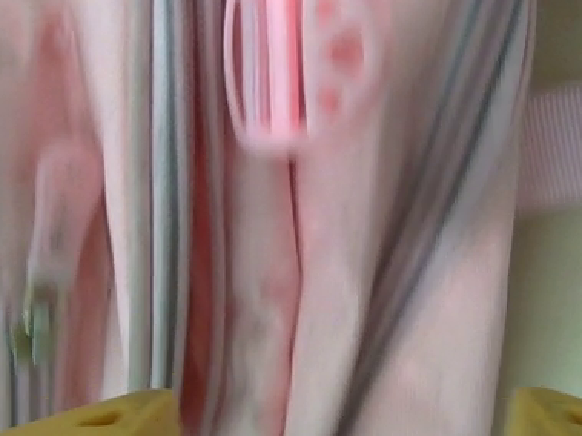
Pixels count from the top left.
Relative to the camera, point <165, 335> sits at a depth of 5.0 inches.
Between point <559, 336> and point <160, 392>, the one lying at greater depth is point <559, 336>.
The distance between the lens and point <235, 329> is 5.1 inches.
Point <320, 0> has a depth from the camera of 4.6 inches.
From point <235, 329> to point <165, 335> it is 0.6 inches.
